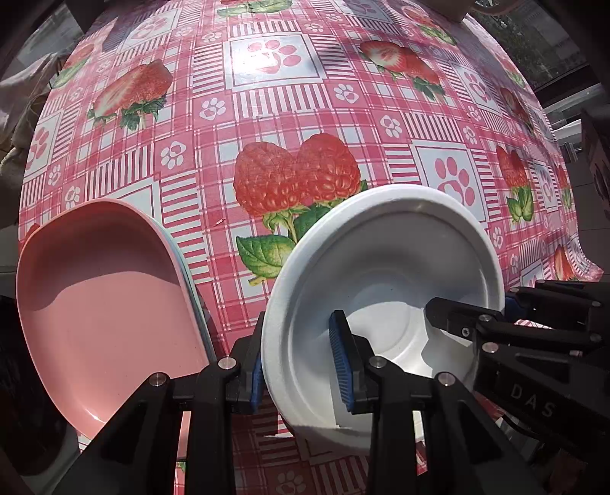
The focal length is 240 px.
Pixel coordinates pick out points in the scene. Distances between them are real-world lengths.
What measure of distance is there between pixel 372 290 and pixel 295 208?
0.066 metres

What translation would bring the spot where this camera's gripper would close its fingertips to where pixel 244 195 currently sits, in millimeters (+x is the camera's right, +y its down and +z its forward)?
(-33, -73, 5)

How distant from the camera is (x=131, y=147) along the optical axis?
0.122 metres

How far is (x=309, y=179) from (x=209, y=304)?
0.098 meters

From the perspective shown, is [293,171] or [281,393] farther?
[293,171]

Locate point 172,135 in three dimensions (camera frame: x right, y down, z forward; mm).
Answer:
(-87, -85, 127)

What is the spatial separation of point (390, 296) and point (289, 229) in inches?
2.77

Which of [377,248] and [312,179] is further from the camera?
[312,179]

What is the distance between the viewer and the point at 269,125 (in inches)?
5.42

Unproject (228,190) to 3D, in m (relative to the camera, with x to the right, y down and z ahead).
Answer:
(-0.043, -0.042, 0.134)

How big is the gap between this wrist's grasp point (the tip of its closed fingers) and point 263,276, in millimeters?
33

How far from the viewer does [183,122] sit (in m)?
0.128

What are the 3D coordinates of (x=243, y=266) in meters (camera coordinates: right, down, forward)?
(-0.033, 0.004, 0.135)

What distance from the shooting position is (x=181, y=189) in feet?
0.425

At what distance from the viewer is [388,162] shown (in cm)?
14.9

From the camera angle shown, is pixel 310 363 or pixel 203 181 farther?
pixel 203 181

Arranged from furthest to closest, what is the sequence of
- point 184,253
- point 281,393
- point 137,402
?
point 184,253
point 281,393
point 137,402

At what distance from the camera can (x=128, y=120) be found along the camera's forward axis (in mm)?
122

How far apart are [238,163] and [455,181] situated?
0.173 m

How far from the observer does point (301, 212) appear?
140 mm

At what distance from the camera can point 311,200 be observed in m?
0.141

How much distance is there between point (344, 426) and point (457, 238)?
4.43 inches

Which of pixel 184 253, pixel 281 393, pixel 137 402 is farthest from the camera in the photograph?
pixel 184 253

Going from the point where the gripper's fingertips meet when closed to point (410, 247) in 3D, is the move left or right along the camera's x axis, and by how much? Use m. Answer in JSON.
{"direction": "right", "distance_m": 0.058}

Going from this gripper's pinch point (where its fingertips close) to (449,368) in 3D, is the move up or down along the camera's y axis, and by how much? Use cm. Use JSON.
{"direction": "down", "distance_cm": 3.3}

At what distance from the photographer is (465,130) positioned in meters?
0.164
